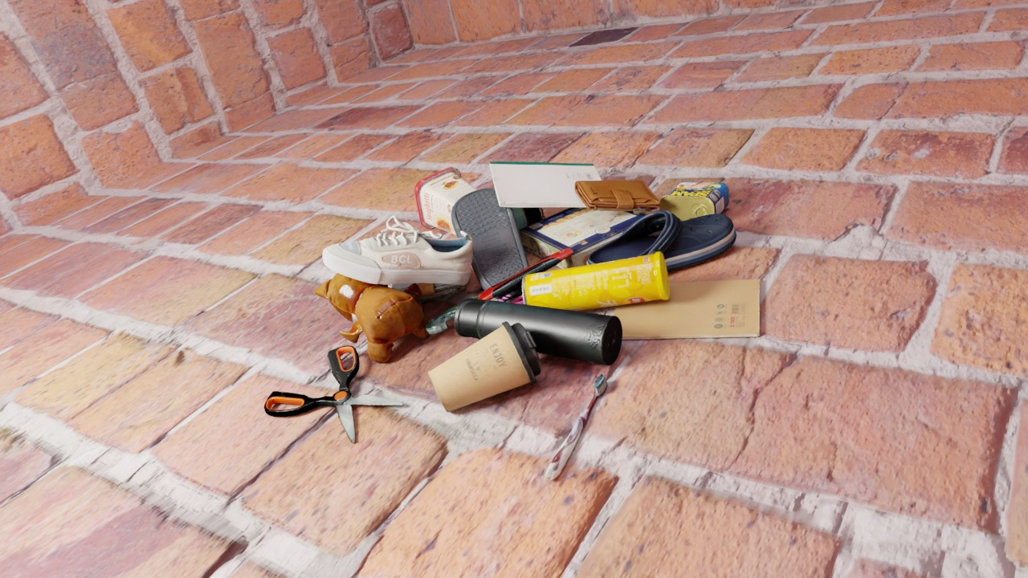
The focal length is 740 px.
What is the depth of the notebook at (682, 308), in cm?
107.1
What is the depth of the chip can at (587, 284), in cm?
110.8
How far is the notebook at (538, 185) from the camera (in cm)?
137.2
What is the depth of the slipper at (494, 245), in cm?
130.7
